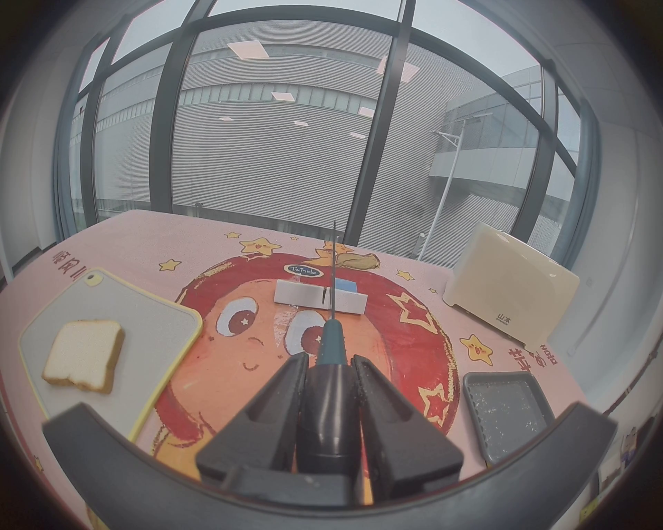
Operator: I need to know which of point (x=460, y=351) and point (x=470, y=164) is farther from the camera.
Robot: point (x=470, y=164)
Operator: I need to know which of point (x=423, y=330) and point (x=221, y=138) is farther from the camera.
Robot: point (x=221, y=138)
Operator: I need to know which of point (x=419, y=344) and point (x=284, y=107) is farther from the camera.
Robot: point (x=284, y=107)
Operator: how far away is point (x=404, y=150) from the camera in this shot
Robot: 90.2 cm
